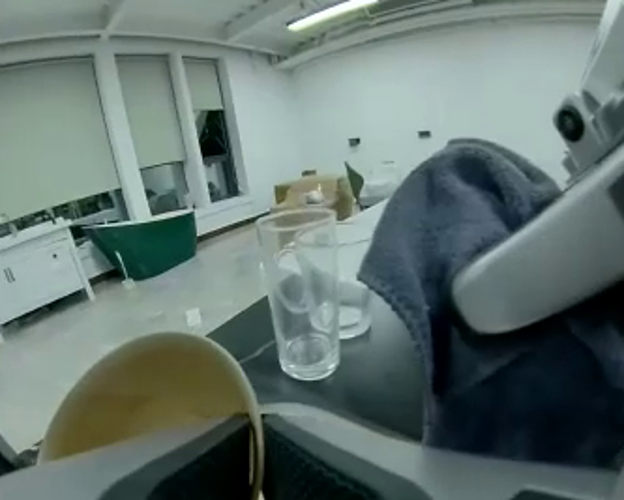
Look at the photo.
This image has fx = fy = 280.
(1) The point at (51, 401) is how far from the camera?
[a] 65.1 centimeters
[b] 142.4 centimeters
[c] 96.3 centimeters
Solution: [c]
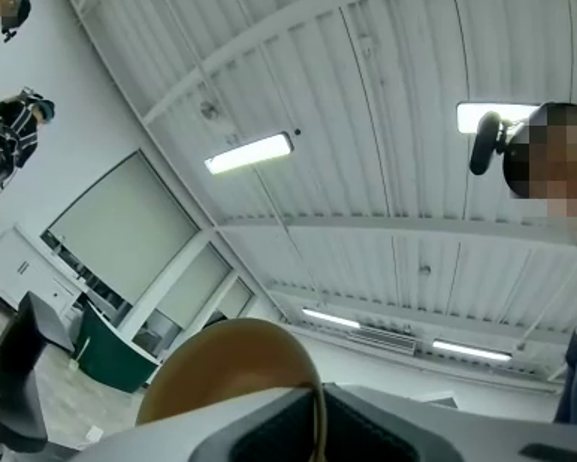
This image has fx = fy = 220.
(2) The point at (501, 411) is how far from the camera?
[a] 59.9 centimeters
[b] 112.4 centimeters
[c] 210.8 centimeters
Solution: [c]
